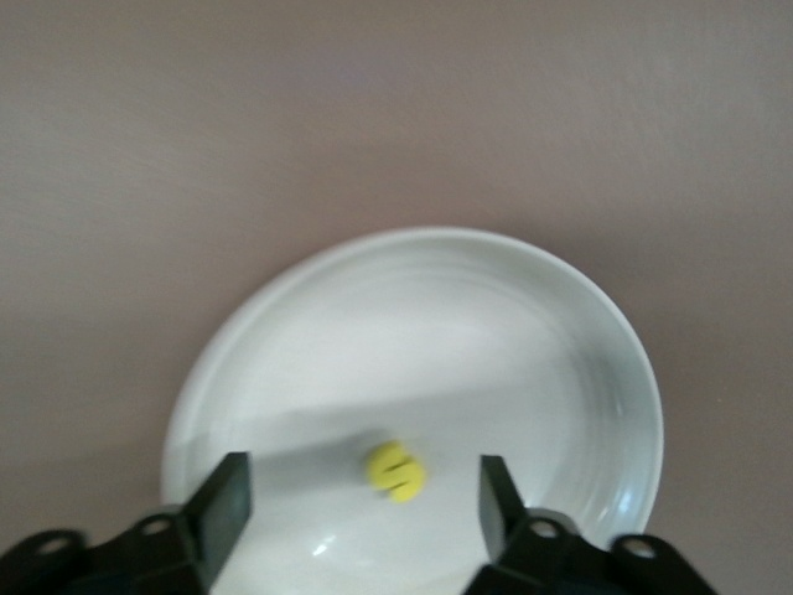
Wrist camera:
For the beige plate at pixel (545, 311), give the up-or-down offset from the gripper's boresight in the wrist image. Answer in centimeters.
5.1 centimeters up
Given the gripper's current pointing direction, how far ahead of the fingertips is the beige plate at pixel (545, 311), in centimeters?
3.6 centimeters
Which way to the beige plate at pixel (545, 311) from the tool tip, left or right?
right
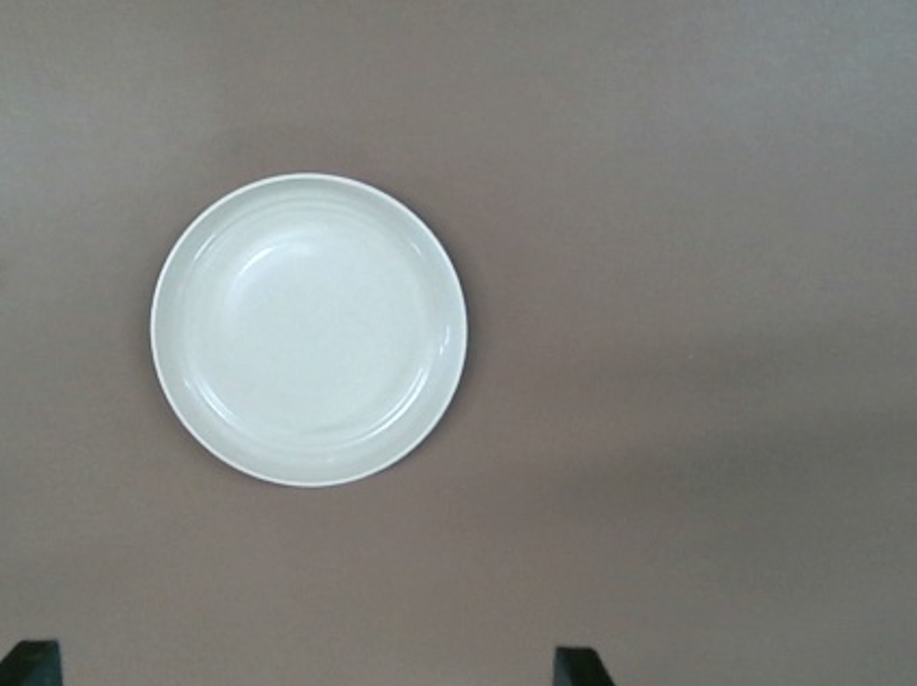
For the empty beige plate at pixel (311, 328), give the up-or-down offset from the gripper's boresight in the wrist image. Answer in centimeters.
3.6 centimeters up
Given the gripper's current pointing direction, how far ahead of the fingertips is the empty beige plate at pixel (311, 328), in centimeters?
38.7 centimeters
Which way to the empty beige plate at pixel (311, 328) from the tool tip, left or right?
left
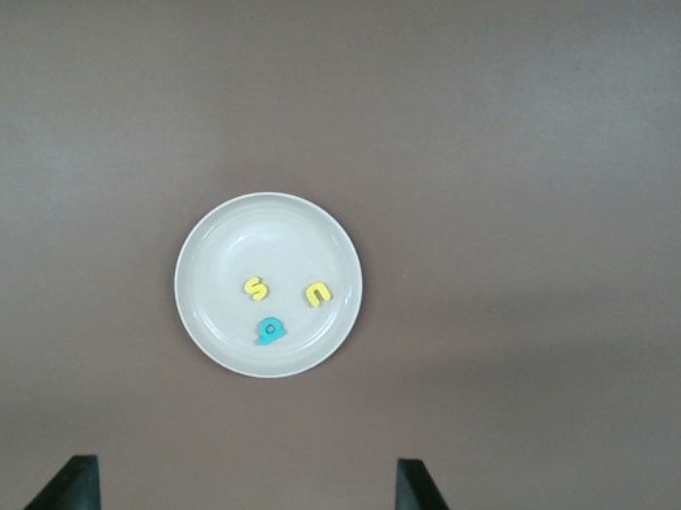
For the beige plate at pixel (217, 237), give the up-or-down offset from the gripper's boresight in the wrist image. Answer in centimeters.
6.7 centimeters up
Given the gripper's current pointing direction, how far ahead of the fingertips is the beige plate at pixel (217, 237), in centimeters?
38.8 centimeters
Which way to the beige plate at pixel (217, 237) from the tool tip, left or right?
left
